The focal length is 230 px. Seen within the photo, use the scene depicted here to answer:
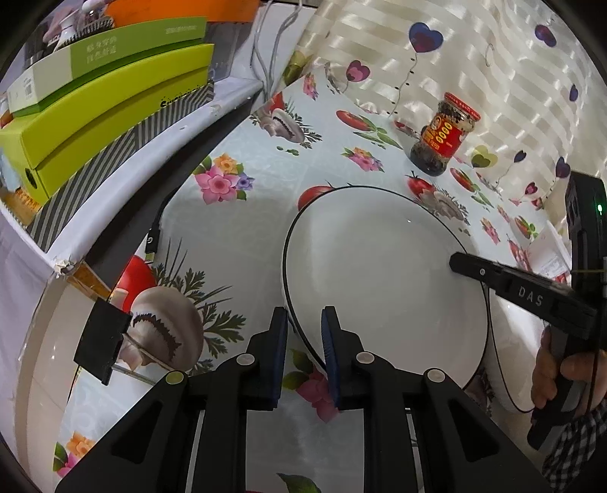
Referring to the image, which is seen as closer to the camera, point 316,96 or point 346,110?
point 316,96

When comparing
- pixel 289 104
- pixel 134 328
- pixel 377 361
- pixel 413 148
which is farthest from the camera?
pixel 413 148

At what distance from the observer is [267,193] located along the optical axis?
19.7cm

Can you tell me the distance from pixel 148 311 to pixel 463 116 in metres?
0.410

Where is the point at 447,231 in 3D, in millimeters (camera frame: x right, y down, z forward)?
(141, -22, 194)

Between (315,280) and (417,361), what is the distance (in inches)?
3.94

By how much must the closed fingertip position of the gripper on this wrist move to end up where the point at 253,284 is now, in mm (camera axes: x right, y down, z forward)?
(-31, -15, 19)

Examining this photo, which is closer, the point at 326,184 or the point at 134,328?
the point at 134,328

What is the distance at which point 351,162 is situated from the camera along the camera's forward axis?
0.262 meters

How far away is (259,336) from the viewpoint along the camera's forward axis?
0.094m

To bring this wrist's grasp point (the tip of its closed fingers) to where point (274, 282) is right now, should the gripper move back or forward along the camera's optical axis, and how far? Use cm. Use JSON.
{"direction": "forward", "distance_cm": 2.4}

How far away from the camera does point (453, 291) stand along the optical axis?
176 millimetres

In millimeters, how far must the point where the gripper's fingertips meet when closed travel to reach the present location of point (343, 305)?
41

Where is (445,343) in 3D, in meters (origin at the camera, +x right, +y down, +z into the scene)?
(0.117, 0.072, 0.154)

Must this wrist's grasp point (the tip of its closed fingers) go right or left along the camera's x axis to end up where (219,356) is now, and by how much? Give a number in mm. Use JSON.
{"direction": "left", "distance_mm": 48}

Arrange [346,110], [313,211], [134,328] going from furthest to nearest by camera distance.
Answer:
[346,110]
[313,211]
[134,328]

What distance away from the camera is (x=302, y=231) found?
6.54 inches

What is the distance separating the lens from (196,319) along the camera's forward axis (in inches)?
5.00

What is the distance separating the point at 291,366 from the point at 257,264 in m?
0.072

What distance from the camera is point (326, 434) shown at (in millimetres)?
107

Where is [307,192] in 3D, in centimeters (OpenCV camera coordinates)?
(0.5, -5.8, 21.1)

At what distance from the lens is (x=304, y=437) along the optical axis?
0.341ft

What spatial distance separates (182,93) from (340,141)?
0.738 ft

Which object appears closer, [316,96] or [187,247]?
[187,247]

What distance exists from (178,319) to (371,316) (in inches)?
5.16

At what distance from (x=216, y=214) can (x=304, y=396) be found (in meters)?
0.143

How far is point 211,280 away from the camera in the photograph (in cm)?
14.3
